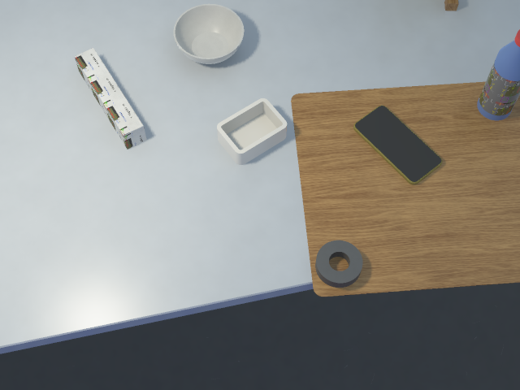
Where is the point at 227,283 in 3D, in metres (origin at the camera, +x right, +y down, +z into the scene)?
(-0.049, 0.135, 1.199)

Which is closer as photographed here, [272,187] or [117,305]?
[117,305]

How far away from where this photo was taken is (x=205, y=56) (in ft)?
4.586

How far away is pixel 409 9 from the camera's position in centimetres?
145.6

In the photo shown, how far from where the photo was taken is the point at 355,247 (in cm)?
120.6

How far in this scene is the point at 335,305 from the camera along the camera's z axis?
218.4cm

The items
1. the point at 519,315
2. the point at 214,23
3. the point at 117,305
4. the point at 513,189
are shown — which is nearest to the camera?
the point at 117,305

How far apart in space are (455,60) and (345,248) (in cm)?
43.2

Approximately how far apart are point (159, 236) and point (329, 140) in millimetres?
326

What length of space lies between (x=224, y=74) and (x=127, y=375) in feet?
3.371

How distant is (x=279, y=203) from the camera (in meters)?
1.264

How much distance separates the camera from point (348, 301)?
7.184 feet

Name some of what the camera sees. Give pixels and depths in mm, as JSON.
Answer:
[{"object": "box", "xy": [110, 98], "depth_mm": 1305}]

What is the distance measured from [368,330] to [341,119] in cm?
96.4

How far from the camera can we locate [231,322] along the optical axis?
216.0 centimetres

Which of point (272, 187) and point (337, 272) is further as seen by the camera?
point (272, 187)

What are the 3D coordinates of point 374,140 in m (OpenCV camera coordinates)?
(0.190, -0.091, 1.310)

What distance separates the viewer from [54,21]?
1439mm
